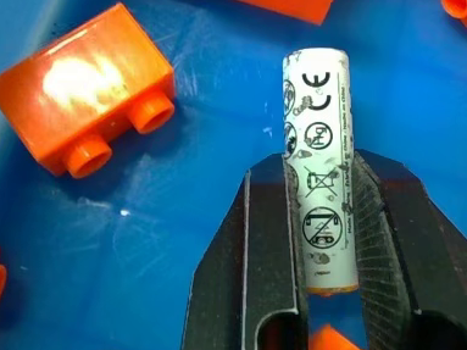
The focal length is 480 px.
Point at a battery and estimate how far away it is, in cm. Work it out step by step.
Pixel: (317, 166)
Edges: (315, 48), (323, 291)
Span in the image = sqrt((323 - 315)^2 + (291 - 48)^2) = 243 px
True span ≈ 4.9 cm
Depth = focal length * true span / span in the image = 480 * 4.9 / 243 = 9.7 cm
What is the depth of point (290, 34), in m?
0.12
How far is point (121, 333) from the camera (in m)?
0.09
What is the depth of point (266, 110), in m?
0.11
